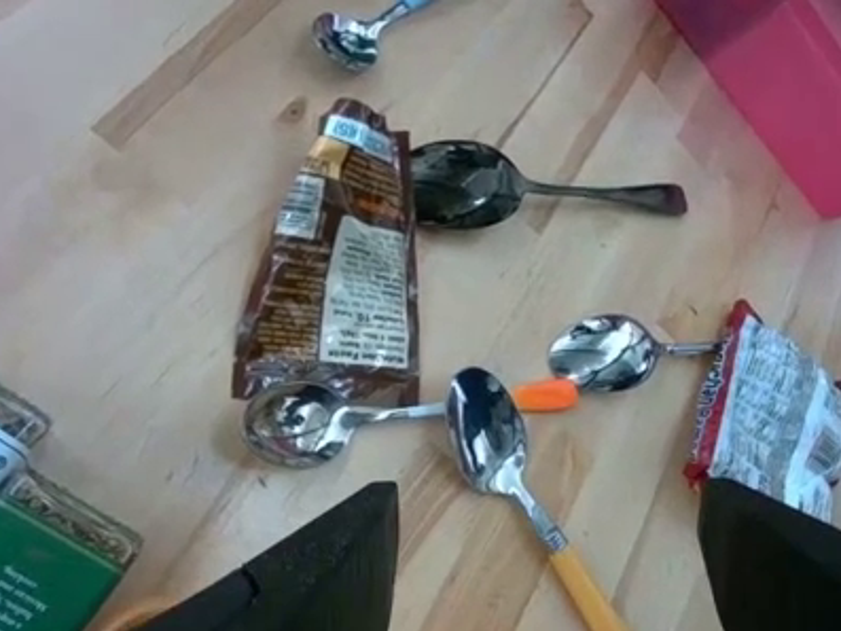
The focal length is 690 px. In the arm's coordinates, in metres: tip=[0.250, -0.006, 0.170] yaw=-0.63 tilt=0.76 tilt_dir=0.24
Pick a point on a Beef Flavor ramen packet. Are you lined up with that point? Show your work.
Beef Flavor ramen packet: at (774, 441)
Where the gripper would land if lowered straight down: (270, 523)
Offset right in the image: about 0.269 m
Offset up in the image: about 0.045 m
Image right, in the arm's axes = (cos(yaw), sin(yaw)) = (cos(-0.63), sin(-0.63)) = (0.808, -0.589)
Image up, in the arm's axes = (-sin(yaw), cos(yaw)) = (0.589, 0.808)
Move = offset right * image right + offset up * image up = 0.269 * (0.808, -0.589) + 0.045 * (0.589, 0.808) = (0.244, -0.122) m
Goal = tip + move = (0.250, -0.006) + (0.244, -0.122) = (0.494, -0.128) m
Distance to move = sqrt(0.244^2 + (-0.122)^2) = 0.273 m
Lined up (within 0.02 m)? 0.273 >= 0.02, so no
